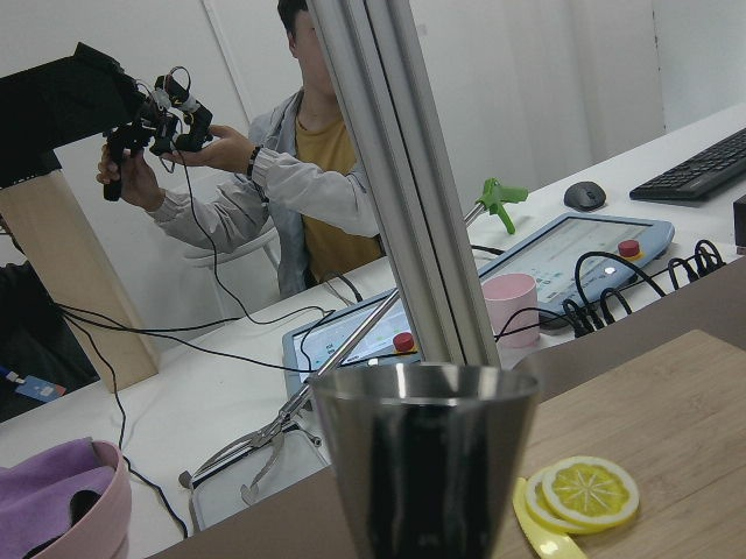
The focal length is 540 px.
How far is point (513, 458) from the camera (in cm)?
16.4
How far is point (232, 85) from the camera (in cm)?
214.0
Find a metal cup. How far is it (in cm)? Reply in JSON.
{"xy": [426, 439], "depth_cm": 14.8}
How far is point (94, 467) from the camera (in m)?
0.643
